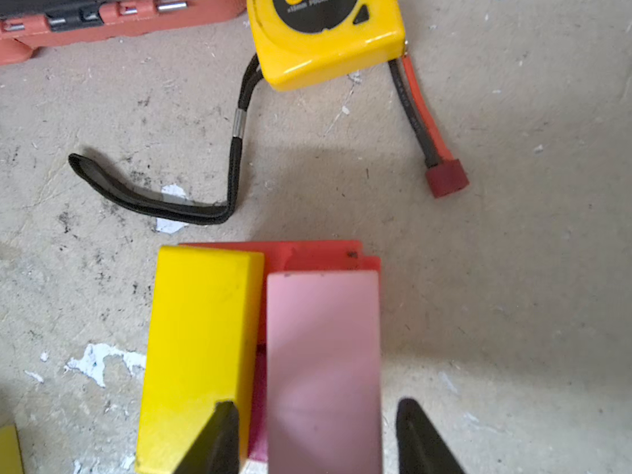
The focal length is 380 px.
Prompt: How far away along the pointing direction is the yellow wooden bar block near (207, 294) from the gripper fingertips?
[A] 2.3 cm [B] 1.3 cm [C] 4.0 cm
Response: A

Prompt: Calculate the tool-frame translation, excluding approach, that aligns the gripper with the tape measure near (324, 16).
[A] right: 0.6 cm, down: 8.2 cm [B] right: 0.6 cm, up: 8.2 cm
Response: B

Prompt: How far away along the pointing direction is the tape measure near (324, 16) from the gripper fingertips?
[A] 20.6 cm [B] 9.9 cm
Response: B

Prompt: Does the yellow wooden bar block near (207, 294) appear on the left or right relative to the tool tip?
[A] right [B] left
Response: B

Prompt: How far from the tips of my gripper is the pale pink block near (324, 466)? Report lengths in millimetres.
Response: 11 mm.

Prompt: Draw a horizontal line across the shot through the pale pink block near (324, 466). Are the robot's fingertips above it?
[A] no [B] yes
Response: B

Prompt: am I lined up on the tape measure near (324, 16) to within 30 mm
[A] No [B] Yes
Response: A

